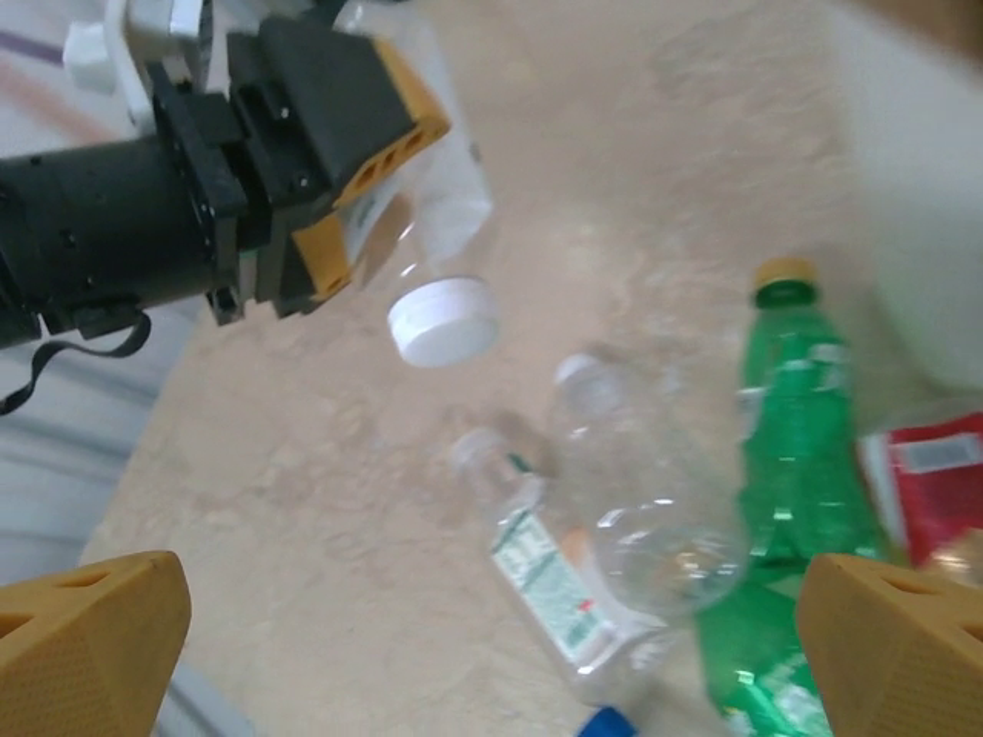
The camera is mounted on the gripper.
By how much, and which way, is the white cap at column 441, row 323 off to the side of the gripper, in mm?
left by 17
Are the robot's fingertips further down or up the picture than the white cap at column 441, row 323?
down
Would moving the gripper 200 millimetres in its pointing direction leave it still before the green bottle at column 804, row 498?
no
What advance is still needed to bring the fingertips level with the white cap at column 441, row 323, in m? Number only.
0.116
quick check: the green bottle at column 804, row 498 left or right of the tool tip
right
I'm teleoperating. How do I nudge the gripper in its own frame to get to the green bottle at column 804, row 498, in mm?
right by 124, down by 83, forward by 123
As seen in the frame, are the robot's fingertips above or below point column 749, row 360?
below
